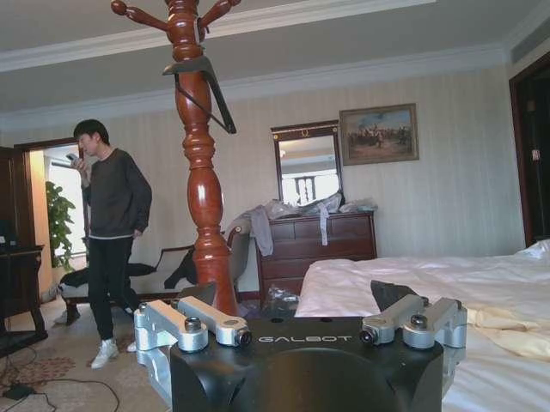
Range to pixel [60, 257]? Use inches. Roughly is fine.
205in
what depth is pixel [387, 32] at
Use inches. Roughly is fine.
122in
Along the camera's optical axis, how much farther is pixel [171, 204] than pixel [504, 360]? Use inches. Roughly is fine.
135in
